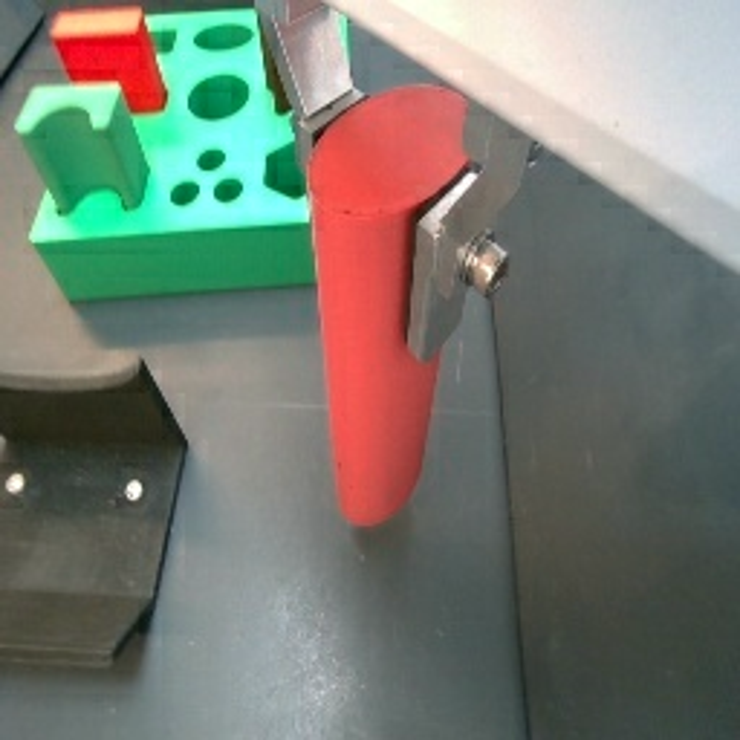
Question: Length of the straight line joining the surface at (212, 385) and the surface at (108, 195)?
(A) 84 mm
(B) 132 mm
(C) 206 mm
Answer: B

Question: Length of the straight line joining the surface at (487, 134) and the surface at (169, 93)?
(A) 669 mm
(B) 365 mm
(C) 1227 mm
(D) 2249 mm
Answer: B

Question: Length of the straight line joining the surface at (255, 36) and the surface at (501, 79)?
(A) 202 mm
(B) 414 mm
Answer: B

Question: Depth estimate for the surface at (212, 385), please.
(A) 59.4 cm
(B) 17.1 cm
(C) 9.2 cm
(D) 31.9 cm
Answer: D

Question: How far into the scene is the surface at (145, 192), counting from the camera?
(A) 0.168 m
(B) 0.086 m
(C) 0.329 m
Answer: C

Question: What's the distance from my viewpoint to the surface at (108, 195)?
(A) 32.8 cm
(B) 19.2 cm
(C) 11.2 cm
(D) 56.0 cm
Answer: A

